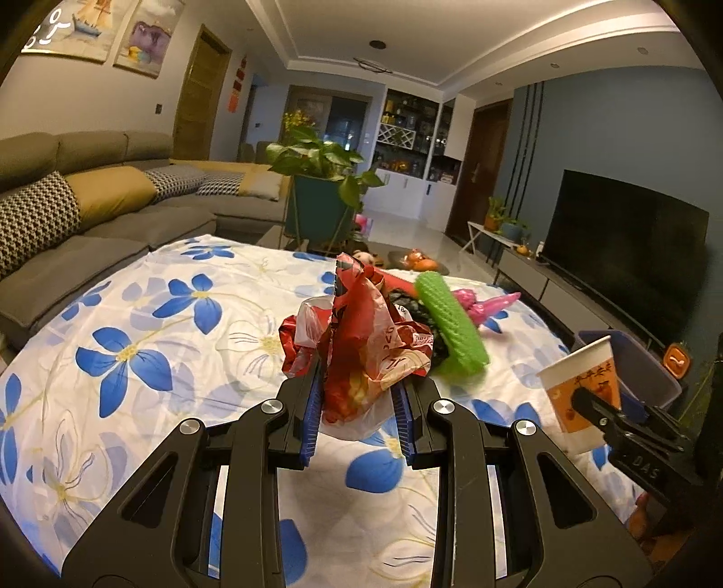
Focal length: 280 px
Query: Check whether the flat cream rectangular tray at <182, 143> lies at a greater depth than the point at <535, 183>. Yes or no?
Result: No flat cream rectangular tray in this image.
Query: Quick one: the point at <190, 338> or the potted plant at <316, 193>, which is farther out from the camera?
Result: potted plant at <316, 193>
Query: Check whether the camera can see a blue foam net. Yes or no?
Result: No.
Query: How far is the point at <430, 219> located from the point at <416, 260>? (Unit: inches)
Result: 151.0
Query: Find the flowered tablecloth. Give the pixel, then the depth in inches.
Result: <147, 335>, 7.7 in
